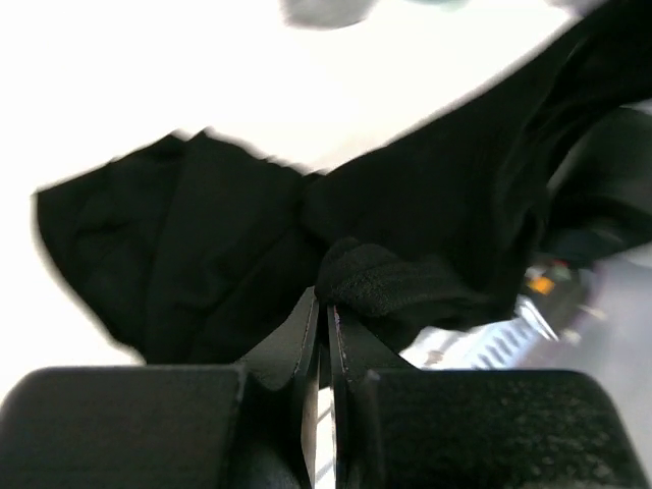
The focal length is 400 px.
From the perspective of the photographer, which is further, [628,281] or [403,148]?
[628,281]

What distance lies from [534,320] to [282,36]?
1.082 ft

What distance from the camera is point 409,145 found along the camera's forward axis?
243 mm

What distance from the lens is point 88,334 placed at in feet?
0.86

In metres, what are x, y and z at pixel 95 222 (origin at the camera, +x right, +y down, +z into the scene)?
(-0.154, -0.019, 0.262)

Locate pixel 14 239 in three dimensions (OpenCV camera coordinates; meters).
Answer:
(-0.206, -0.007, 0.260)

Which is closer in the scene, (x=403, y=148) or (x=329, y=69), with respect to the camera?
(x=403, y=148)

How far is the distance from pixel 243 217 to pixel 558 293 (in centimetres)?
29.1

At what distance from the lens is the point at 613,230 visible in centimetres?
23.3

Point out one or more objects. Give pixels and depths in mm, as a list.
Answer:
- black cloth (377, 285): 134 mm

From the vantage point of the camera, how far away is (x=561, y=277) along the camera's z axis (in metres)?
0.37

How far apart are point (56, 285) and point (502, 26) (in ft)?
1.52

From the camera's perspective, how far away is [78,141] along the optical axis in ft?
0.92

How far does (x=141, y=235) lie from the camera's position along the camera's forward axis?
10.55 inches

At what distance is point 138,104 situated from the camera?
296mm

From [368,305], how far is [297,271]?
0.450 ft

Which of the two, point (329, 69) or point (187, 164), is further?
point (329, 69)

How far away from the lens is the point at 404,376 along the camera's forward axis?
0.111 feet
